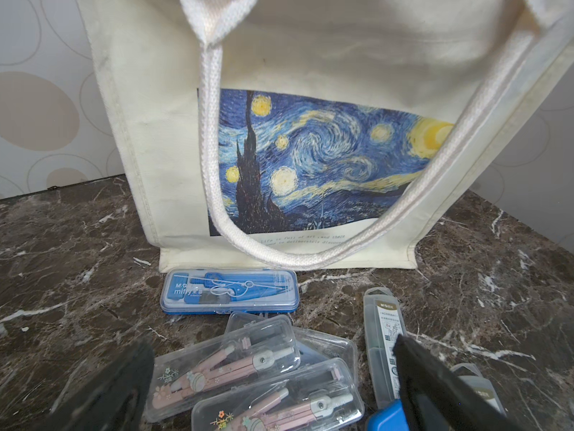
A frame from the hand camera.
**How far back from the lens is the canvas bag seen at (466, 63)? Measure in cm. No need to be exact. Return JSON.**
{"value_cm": 15}

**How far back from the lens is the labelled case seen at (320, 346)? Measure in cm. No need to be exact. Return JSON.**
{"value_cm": 25}

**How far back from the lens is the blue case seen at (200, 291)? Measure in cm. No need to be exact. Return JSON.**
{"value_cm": 27}

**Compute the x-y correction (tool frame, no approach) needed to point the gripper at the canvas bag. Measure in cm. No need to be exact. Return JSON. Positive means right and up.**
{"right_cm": 12, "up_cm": 10}

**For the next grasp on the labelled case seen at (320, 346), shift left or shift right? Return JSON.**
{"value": "right"}

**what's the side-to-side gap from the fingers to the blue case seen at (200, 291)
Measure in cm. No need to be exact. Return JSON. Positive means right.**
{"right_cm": -8}

